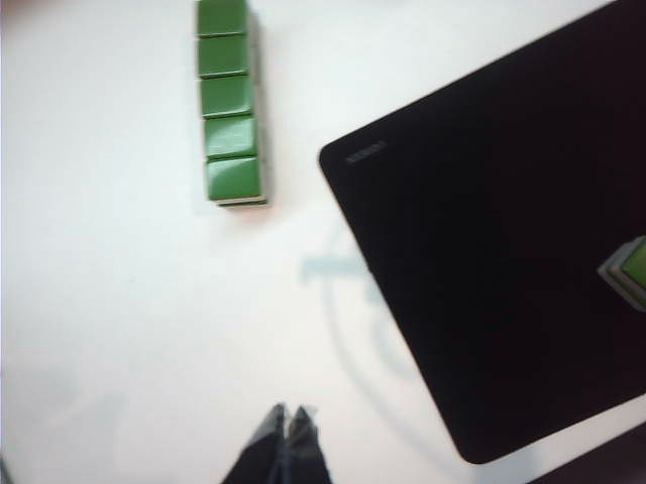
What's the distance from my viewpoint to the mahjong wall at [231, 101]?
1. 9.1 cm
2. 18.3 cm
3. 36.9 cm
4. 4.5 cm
3. 36.9 cm
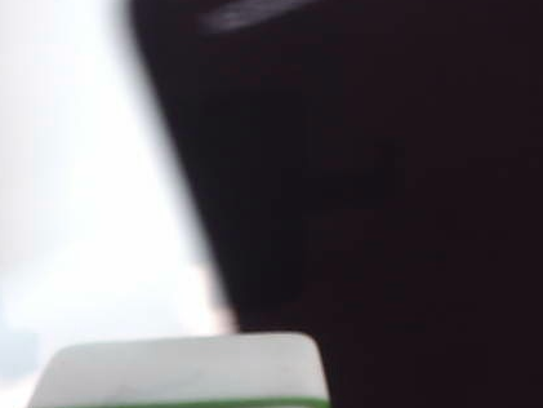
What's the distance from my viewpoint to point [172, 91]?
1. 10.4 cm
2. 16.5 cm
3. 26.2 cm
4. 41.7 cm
2. 16.5 cm
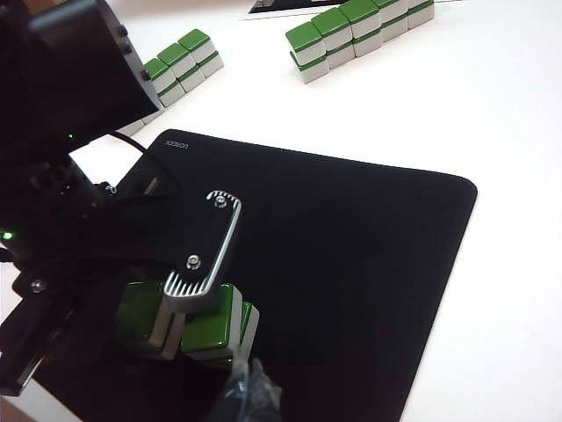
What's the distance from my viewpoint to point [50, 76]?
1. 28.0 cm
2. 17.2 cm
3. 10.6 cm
2. 17.2 cm
